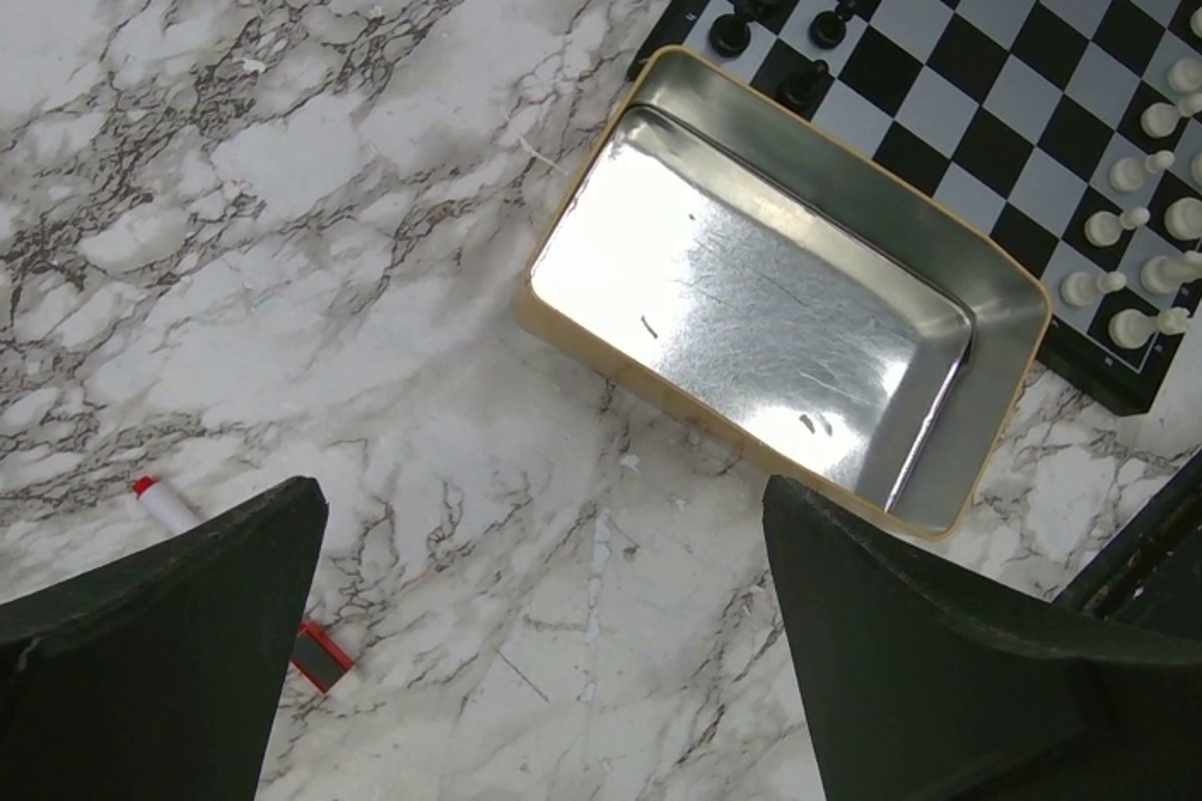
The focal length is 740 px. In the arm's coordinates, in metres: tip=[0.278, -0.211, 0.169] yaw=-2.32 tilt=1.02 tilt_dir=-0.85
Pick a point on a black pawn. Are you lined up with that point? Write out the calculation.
Black pawn: at (733, 24)
Going straight down, the gripper lands at: (496, 498)
Offset right in the picture ≈ 0.096 m
Offset up in the picture ≈ 0.199 m
Picture right, in the arm's axes = (cos(yaw), sin(yaw)) = (cos(-2.32), sin(-2.32)) = (-0.681, -0.732)
Picture up, in the arm's axes = (-sin(yaw), cos(yaw)) = (0.732, -0.681)
Move = offset right × picture right + offset up × picture up = 0.096 × (-0.681, -0.732) + 0.199 × (0.732, -0.681) = (0.080, -0.206) m
Goal = tip + move = (0.278, -0.211) + (0.080, -0.206) = (0.358, -0.417) m
Length of the move = √(0.080² + (-0.206)²) = 0.221 m
Lined up (within 0.02 m)? 0.221 ≥ 0.02, so no
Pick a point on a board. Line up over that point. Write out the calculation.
Board: at (994, 82)
Going straight down, the gripper lands at: (496, 498)
Offset right in the picture ≈ 0.224 m
Offset up in the picture ≈ 0.188 m
Picture right, in the arm's axes = (cos(yaw), sin(yaw)) = (cos(-2.32), sin(-2.32)) = (-0.681, -0.732)
Picture up, in the arm's axes = (-sin(yaw), cos(yaw)) = (0.732, -0.681)
Move = offset right × picture right + offset up × picture up = 0.224 × (-0.681, -0.732) + 0.188 × (0.732, -0.681) = (-0.015, -0.292) m
Goal = tip + move = (0.278, -0.211) + (-0.015, -0.292) = (0.263, -0.503) m
Length of the move = √((-0.015)² + (-0.292)²) = 0.292 m
Lined up already (within 0.02 m)? 0.292 ≥ 0.02, so no
